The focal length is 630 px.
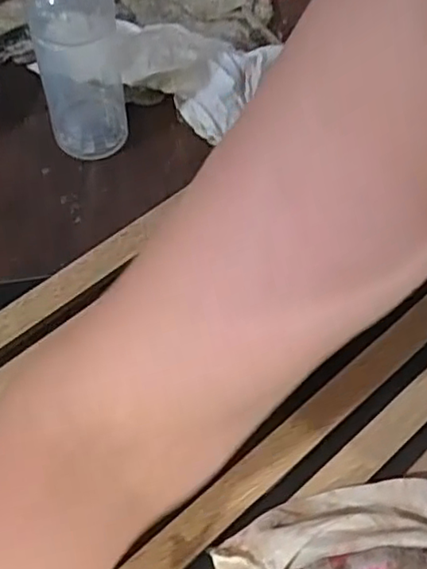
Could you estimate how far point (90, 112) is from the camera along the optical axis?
1.839 feet

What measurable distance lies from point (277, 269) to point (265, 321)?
0.68 inches

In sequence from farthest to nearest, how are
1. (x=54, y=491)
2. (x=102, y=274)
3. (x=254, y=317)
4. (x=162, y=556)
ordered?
(x=102, y=274), (x=162, y=556), (x=54, y=491), (x=254, y=317)

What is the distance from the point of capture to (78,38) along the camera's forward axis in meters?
0.478

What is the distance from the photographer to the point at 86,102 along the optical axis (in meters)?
0.562

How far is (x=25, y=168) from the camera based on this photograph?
550mm

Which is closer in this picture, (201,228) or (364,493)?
(201,228)

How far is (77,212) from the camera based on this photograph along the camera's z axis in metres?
0.527

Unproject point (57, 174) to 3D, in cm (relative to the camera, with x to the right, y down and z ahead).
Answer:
(-13.4, -9.4, 54.9)

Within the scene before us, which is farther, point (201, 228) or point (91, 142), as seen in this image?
point (91, 142)

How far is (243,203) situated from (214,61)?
1.239ft

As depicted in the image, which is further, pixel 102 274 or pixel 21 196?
pixel 21 196

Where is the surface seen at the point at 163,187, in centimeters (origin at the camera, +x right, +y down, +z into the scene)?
(-4.3, -8.3, 55.0)

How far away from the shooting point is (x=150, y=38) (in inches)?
21.88

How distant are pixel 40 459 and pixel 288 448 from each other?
14.5cm

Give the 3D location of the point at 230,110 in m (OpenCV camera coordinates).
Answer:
(0.015, -0.148, 0.552)

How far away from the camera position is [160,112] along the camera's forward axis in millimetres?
585

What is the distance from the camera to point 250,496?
31.1 centimetres

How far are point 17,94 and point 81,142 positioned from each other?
0.088 meters

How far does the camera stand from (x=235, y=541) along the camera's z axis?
0.289 m

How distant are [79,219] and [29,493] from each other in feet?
1.097

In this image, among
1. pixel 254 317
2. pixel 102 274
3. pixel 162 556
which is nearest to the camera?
pixel 254 317

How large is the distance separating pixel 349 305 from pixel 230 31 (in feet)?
1.625
